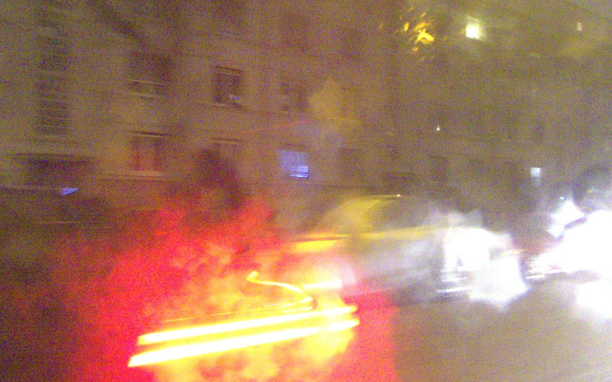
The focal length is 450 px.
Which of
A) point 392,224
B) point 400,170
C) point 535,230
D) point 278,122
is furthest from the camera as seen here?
point 400,170

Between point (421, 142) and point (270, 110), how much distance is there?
1033cm

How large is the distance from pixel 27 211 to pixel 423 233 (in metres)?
6.01

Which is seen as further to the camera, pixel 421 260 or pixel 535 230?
pixel 535 230

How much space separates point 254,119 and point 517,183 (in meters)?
15.3

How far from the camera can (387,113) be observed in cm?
2603

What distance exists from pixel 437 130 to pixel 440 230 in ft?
71.1

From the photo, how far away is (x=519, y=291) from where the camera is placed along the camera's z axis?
7.17 meters

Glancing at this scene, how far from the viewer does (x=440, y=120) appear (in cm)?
2835

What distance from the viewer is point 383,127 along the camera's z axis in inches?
1002

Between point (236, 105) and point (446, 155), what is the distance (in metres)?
14.4

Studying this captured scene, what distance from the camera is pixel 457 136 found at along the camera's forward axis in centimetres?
2883

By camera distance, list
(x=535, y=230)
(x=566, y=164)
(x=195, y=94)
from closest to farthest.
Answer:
1. (x=535, y=230)
2. (x=195, y=94)
3. (x=566, y=164)

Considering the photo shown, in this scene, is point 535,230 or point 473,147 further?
point 473,147

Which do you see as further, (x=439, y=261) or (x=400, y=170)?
(x=400, y=170)

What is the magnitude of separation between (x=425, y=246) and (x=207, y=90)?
46.7 ft

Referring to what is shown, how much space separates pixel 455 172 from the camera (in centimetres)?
2868

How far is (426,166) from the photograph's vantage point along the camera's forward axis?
89.1ft

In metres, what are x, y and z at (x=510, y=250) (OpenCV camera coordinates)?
(3.82, 1.07, 8.86)

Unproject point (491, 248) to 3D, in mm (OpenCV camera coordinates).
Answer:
(3509, 1050, 8933)

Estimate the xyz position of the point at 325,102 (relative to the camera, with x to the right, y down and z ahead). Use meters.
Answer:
(0.93, -4.25, 22.64)

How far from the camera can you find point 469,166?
98.0 ft

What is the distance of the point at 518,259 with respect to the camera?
28.9ft
